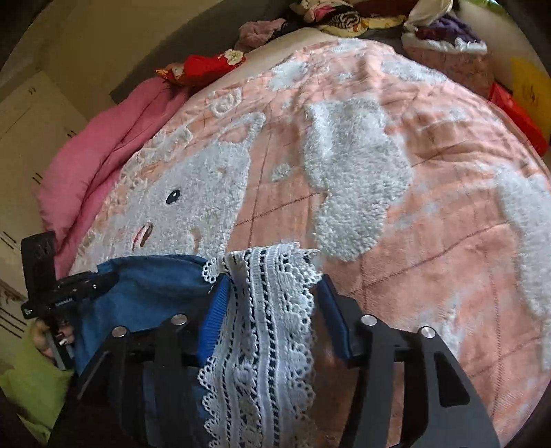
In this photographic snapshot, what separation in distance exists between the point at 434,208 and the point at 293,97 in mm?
241

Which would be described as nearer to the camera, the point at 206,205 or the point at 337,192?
the point at 337,192

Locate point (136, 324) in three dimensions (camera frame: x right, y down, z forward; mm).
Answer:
(-126, 90, 149)

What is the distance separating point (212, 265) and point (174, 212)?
5.60 inches

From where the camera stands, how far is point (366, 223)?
0.391ft

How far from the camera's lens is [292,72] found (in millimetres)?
342

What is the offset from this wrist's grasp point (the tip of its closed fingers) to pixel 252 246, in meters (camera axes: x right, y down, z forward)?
(-0.016, -0.022, 0.020)

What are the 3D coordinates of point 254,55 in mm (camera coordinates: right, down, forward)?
(-96, -863, 807)

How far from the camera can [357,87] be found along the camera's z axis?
0.618 feet

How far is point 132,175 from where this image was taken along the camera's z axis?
18.63 inches

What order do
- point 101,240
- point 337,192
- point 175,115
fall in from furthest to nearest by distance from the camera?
point 175,115
point 101,240
point 337,192

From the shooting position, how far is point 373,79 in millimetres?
185

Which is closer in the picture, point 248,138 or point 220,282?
point 220,282

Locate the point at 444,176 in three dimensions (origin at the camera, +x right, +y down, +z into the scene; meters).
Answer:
(0.116, -0.034, 0.105)

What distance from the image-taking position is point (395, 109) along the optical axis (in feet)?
0.480

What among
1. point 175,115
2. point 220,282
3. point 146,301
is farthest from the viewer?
point 175,115

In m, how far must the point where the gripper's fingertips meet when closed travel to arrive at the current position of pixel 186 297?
0.067

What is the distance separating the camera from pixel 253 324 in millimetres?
91

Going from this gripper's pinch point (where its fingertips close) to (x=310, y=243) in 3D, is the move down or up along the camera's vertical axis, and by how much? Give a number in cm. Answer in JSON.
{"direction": "up", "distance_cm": 2.6}

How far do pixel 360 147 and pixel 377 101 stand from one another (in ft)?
0.233

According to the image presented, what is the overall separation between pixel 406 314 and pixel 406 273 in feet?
0.073

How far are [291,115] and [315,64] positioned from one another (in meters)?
0.214

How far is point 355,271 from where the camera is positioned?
4.28 inches

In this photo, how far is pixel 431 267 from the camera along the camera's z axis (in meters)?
0.087

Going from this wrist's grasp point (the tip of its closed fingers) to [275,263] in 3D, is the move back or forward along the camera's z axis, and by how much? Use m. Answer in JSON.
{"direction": "back", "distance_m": 0.031}

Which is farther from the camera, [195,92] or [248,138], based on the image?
[195,92]

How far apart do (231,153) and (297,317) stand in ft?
0.692
